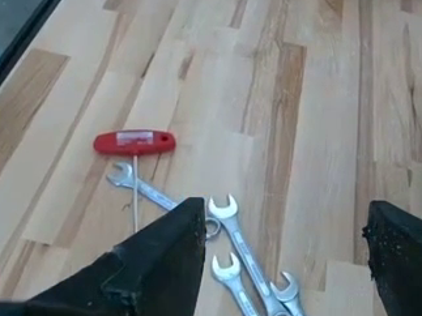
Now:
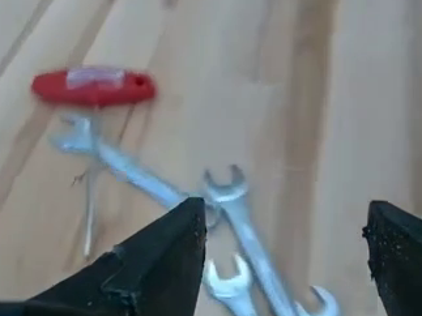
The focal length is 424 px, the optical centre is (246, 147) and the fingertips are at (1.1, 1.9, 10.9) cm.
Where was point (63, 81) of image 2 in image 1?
[114, 140]
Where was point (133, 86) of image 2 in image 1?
[160, 142]
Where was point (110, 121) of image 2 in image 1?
[145, 166]
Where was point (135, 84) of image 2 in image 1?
[161, 140]
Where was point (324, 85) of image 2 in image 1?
[293, 134]
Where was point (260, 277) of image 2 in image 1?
[247, 266]
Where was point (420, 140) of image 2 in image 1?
[362, 172]
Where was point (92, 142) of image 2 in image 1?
[134, 181]
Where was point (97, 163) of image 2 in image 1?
[138, 195]
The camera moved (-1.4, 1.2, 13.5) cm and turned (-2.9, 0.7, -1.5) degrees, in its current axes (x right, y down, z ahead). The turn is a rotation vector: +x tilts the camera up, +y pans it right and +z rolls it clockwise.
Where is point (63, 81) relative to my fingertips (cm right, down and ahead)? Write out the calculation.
In image 1: (114, 140)
Lens distortion: small
Corrected for the turn = (114, 140) rotated by (2.9, -0.7, 1.5) degrees = (108, 115)
Parallax in x = 108 - 63 = 45 px
Pixels from centre = 108 - 246 = -138 px
Depth = (focal length * move right - pixels from centre * move ahead) / parallax = (424 * (-1.4) - (-138) * 13.5) / 45 = (-593.6 - (-1863)) / 45 = 1269.4 / 45 = 28.2 cm
Right of the camera = (x - centre x) * depth / focal length = (63 - 246) * 28.2 / 424 = -12.2 cm
Down from the camera = (y - centre y) * depth / focal length = (81 - 147) * 28.2 / 424 = -4.4 cm
From the fingertips = (right, down, depth) - fingertips = (-12.2, -4.4, 28.2) - (1.1, 1.9, 10.9) = (-13.3, -6.3, 17.3) cm
Would closing now pinch that exact spot? no
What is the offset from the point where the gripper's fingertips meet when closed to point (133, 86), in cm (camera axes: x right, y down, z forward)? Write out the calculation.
In image 1: (160, 142)
Lens distortion: small
Corrected for the turn = (160, 142) rotated by (2.9, -0.7, 1.5) degrees = (155, 118)
Parallax in y = 118 - 86 = 32 px
Pixels from centre = 118 - 147 = -29 px
Depth = (focal length * move down - pixels from centre * move ahead) / parallax = (424 * 1.2 - (-29) * 13.5) / 32 = (508.8 - (-391.5)) / 32 = 900.3 / 32 = 28.1 cm
Right of the camera = (x - centre x) * depth / focal length = (133 - 246) * 28.1 / 424 = -7.5 cm
Down from the camera = (y - centre y) * depth / focal length = (86 - 147) * 28.1 / 424 = -4.0 cm
From the fingertips = (right, down, depth) - fingertips = (-7.5, -4.0, 28.1) - (1.1, 1.9, 10.9) = (-8.6, -5.9, 17.2) cm
Would closing now pinch that exact spot? no
